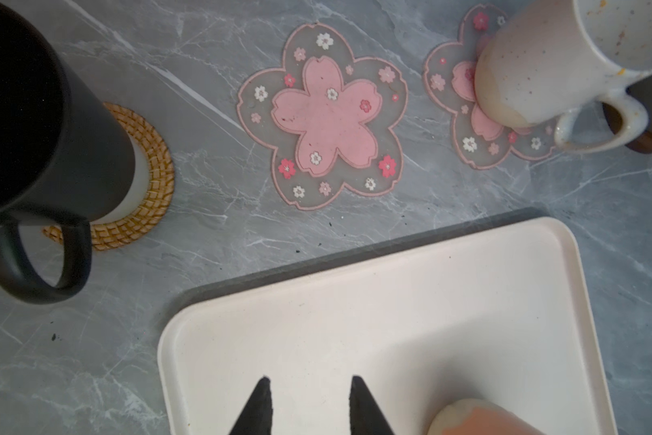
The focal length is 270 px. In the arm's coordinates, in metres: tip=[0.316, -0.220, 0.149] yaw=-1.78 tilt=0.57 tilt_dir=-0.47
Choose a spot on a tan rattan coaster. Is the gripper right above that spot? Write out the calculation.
Tan rattan coaster: at (112, 235)
Where the gripper would land: (282, 317)
Offset right in the picture ≈ -0.130 m
Offset up in the picture ≈ 0.062 m
Picture right, in the arm's axes = (cos(yaw), sin(yaw)) = (cos(-1.78), sin(-1.78)) = (-0.208, -0.978)
Picture up, in the arm's axes = (-sin(yaw), cos(yaw)) = (0.978, -0.208)
Move = offset right × picture right + offset up × picture up = -0.130 × (-0.208, -0.978) + 0.062 × (0.978, -0.208) = (0.088, 0.114) m
Target = tip + move = (0.316, -0.220) + (0.088, 0.114) = (0.404, -0.106) m
Distance to move = √(0.088² + 0.114²) = 0.144 m
Lined up (within 0.02 m)? 0.144 ≥ 0.02, so no
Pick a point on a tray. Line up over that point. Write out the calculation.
Tray: at (464, 317)
Where the gripper would land: (282, 317)
Offset right in the picture ≈ 0.169 m
Offset up in the picture ≈ -0.006 m
Picture right, in the arm's axes = (cos(yaw), sin(yaw)) = (cos(-1.78), sin(-1.78)) = (-0.208, -0.978)
Picture up, in the arm's axes = (-sin(yaw), cos(yaw)) = (0.978, -0.208)
Move = offset right × picture right + offset up × picture up = 0.169 × (-0.208, -0.978) + (-0.006) × (0.978, -0.208) = (-0.041, -0.164) m
Target = tip + move = (0.316, -0.220) + (-0.041, -0.164) = (0.275, -0.384) m
Distance to move = √((-0.041)² + (-0.164)²) = 0.169 m
Lined up already (within 0.02 m)? 0.169 ≥ 0.02, so no
